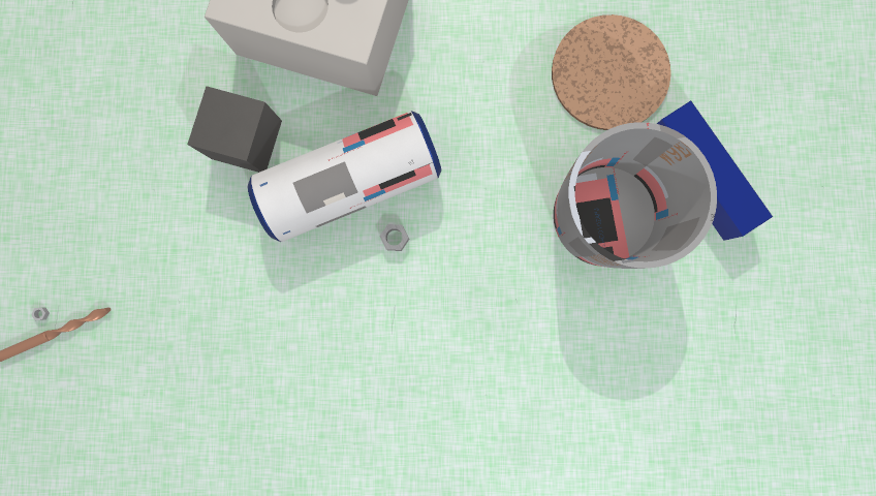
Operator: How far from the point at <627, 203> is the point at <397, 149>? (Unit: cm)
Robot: 18.2 centimeters
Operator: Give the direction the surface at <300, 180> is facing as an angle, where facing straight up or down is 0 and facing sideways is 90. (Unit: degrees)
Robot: 7 deg
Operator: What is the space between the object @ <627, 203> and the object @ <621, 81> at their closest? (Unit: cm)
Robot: 2.7 centimeters
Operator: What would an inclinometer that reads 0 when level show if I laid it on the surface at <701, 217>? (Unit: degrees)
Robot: 87 deg
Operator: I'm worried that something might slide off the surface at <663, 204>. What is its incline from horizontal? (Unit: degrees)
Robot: 85 deg
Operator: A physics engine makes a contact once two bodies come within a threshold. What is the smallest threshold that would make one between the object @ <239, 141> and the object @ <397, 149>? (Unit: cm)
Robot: 0.7 centimeters
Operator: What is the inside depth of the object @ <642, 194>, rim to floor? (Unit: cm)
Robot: 8.5 centimeters
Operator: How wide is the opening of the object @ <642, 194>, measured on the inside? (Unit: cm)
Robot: 8.4 centimeters
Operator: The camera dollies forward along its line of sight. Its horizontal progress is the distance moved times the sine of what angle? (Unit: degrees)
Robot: 5 deg
